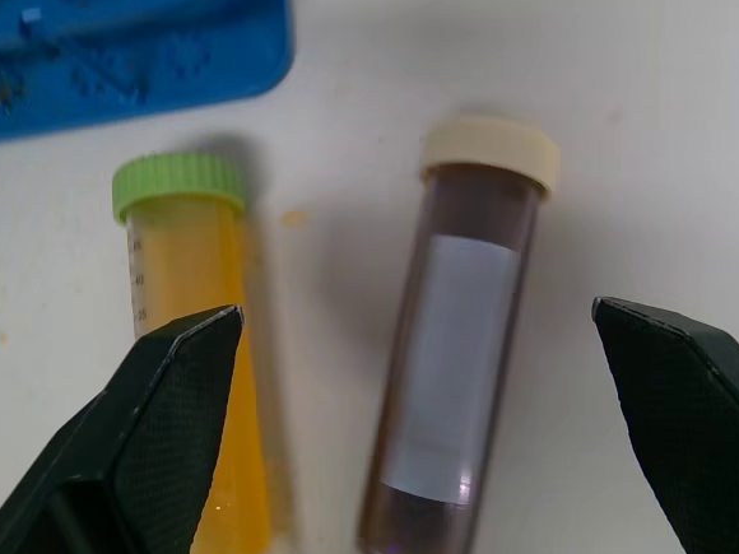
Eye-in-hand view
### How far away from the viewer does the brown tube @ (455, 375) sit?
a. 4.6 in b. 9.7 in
a. 4.6 in

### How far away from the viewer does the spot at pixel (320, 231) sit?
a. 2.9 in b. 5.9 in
b. 5.9 in

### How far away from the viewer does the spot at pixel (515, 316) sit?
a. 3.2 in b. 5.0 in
b. 5.0 in

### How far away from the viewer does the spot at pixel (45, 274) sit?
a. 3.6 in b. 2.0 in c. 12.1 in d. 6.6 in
d. 6.6 in

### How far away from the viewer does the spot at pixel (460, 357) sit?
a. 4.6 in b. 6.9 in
a. 4.6 in

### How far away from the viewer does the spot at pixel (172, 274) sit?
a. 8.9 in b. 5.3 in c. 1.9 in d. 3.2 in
b. 5.3 in

